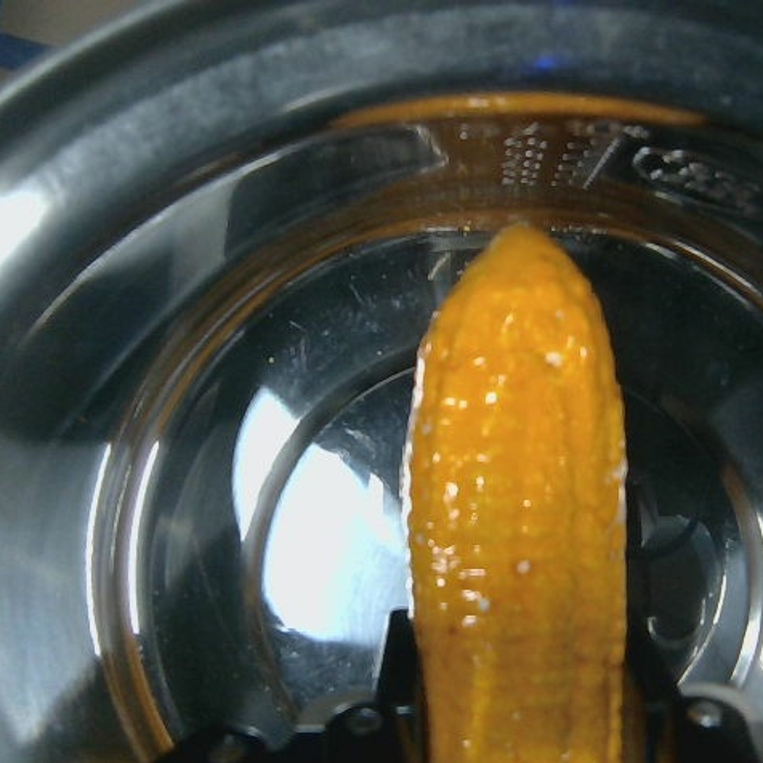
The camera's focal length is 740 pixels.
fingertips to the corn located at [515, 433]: 6.2 cm
